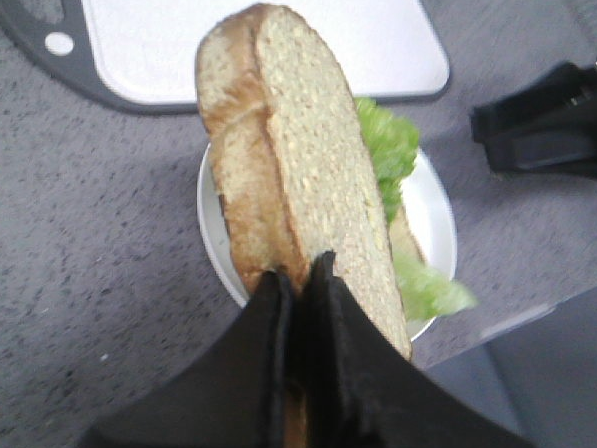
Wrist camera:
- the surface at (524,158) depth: 11.6 in
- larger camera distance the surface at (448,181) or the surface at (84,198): The surface at (448,181)
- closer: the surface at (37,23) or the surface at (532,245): The surface at (37,23)
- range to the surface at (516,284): 15.1 in
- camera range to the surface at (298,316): 4.7 in
